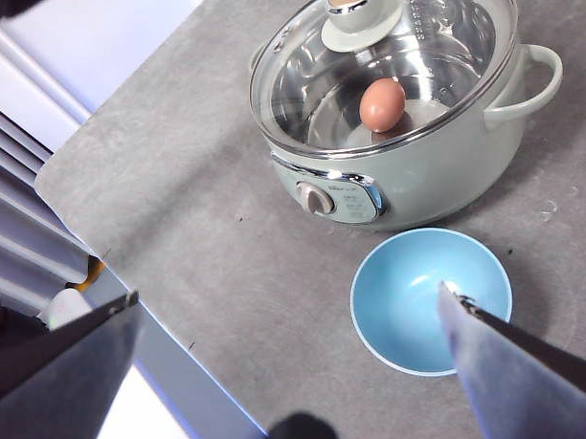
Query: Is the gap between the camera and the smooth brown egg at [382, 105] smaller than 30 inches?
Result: Yes
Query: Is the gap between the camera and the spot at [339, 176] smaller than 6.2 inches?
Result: No
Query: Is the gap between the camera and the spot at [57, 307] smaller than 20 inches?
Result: No
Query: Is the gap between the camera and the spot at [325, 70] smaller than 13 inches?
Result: No
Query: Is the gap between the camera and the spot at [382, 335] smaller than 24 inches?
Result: Yes
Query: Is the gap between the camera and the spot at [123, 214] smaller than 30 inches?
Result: Yes
